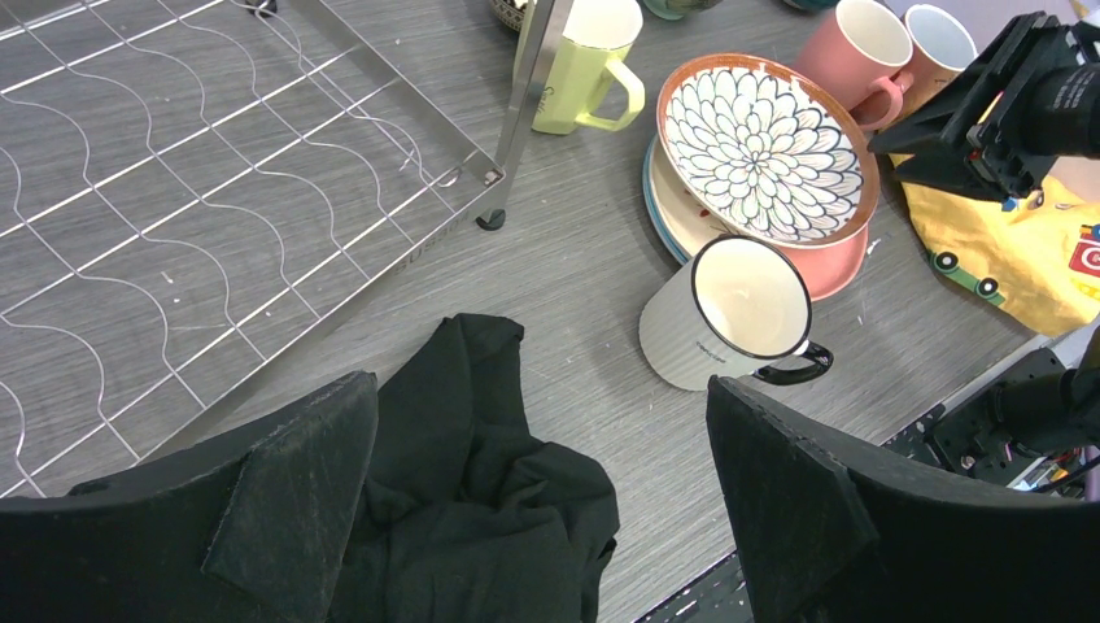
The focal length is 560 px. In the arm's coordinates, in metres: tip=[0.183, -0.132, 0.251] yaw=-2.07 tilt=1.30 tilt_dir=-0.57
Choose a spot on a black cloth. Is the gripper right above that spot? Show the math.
Black cloth: pixel (487, 519)
Spot straight below the gripper: (455, 479)
Gap right in the image ≈ 0.013 m
Gap up in the image ≈ -0.025 m
Image right, in the arm's axes = (cos(yaw), sin(yaw)) = (cos(-2.07), sin(-2.07)) = (-0.479, -0.878)
Image up, in the arm's axes = (-sin(yaw), cos(yaw)) = (0.878, -0.479)
Move = gap right × image right + gap up × image up = 0.013 × (-0.479, -0.878) + (-0.025) × (0.878, -0.479) = (-0.028, 0.001) m
Target = tip + move = (0.183, -0.132) + (-0.028, 0.001) = (0.155, -0.131) m
Distance to move = √((-0.028)² + 0.001²) = 0.028 m
Lined up (within 0.02 m)? 0.028 ≥ 0.02, so no
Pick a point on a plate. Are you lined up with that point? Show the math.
Plate: pixel (762, 139)
Spot straight below the gripper: (455, 479)
Gap right in the image ≈ 0.258 m
Gap up in the image ≈ 0.309 m
Image right, in the arm's axes = (cos(yaw), sin(yaw)) = (cos(-2.07), sin(-2.07)) = (-0.479, -0.878)
Image up, in the arm's axes = (-sin(yaw), cos(yaw)) = (0.878, -0.479)
Move = gap right × image right + gap up × image up = 0.258 × (-0.479, -0.878) + 0.309 × (0.878, -0.479) = (0.148, -0.375) m
Target = tip + move = (0.183, -0.132) + (0.148, -0.375) = (0.331, -0.507) m
Distance to move = √(0.148² + (-0.375)²) = 0.403 m
Lined up (within 0.02 m)? 0.403 ≥ 0.02, so no
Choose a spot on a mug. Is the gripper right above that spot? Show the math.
Mug: pixel (754, 334)
Spot straight below the gripper: (455, 479)
Gap right in the image ≈ 0.199 m
Gap up in the image ≈ 0.103 m
Image right, in the arm's axes = (cos(yaw), sin(yaw)) = (cos(-2.07), sin(-2.07)) = (-0.479, -0.878)
Image up, in the arm's axes = (-sin(yaw), cos(yaw)) = (0.878, -0.479)
Move = gap right × image right + gap up × image up = 0.199 × (-0.479, -0.878) + 0.103 × (0.878, -0.479) = (-0.005, -0.224) m
Target = tip + move = (0.183, -0.132) + (-0.005, -0.224) = (0.178, -0.356) m
Distance to move = √((-0.005)² + (-0.224)²) = 0.224 m
Lined up (within 0.02 m)? 0.224 ≥ 0.02, so no
